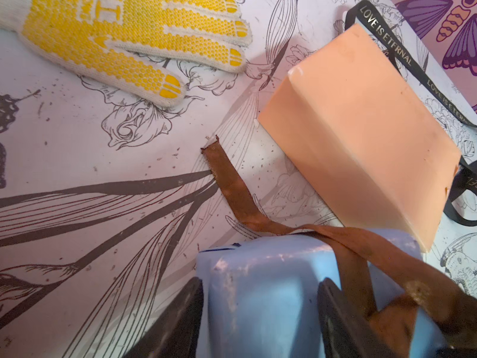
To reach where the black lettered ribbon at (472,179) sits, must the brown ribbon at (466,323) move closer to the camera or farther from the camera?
farther
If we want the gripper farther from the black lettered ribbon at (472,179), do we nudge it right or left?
left
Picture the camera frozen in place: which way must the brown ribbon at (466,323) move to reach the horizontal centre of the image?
left
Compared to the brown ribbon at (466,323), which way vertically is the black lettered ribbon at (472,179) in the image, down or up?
up
